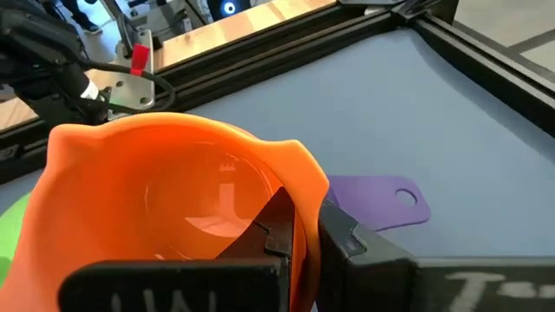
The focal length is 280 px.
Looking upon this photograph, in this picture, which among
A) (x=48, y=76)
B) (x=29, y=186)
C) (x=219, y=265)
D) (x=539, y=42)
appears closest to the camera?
(x=219, y=265)

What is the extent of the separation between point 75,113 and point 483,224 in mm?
346

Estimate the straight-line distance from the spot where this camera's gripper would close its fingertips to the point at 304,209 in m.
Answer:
0.03

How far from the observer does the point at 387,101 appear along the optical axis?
0.809 feet

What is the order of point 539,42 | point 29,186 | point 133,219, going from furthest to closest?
1. point 539,42
2. point 29,186
3. point 133,219

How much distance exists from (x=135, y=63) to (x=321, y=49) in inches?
7.37

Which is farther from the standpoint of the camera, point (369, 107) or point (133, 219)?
point (369, 107)

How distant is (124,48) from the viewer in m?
0.37

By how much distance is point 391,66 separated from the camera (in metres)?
0.27

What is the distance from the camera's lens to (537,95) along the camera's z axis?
0.645 feet

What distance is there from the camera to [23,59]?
0.742ft

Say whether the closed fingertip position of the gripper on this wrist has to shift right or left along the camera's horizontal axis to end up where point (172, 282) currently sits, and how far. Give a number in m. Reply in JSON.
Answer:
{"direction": "left", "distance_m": 0.023}

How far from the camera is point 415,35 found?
0.29 meters

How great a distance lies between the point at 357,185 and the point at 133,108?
0.23 m

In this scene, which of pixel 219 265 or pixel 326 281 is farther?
pixel 326 281

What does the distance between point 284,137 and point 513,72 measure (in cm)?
18.5

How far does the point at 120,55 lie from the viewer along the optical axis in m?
0.37

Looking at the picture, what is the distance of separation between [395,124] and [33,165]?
0.36 m

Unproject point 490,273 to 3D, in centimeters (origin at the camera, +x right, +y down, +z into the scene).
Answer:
(2.7, 1.5, 3.5)

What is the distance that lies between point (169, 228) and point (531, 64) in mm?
1780

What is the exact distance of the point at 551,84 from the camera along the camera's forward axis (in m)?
0.20

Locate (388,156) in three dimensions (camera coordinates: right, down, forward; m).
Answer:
(0.085, 0.001, 0.213)

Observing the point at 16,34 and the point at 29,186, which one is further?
the point at 29,186

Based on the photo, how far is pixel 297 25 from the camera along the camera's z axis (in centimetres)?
33.2

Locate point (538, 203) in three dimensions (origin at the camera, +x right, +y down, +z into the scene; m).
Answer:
(0.160, 0.029, 0.169)

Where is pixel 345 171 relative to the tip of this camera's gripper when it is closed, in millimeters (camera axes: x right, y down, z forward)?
(43, -6, 105)

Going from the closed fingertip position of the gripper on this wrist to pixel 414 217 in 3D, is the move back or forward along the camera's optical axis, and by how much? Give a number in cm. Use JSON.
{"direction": "forward", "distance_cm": 7.2}
